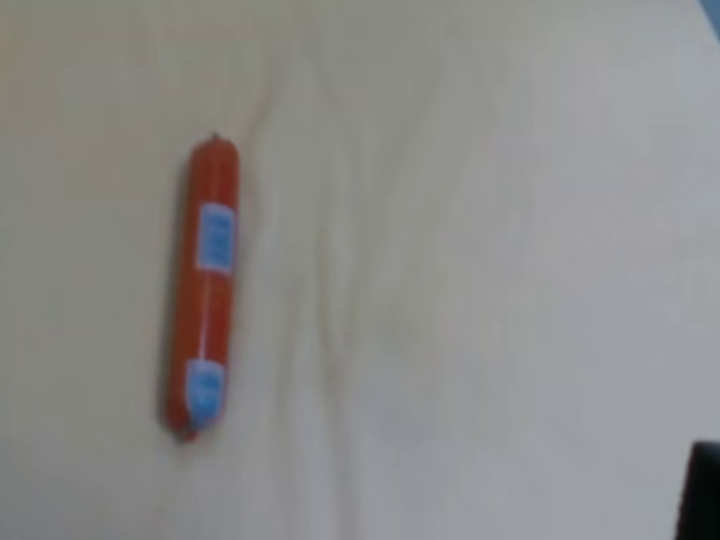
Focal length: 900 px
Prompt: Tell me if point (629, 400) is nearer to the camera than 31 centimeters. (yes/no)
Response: No.

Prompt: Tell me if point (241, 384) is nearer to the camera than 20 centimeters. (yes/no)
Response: No.

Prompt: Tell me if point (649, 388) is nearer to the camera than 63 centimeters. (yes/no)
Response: Yes.

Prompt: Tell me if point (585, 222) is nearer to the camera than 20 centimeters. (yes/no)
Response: No.

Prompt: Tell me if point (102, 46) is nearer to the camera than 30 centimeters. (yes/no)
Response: No.

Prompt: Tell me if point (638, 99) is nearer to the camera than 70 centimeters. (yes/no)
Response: Yes.

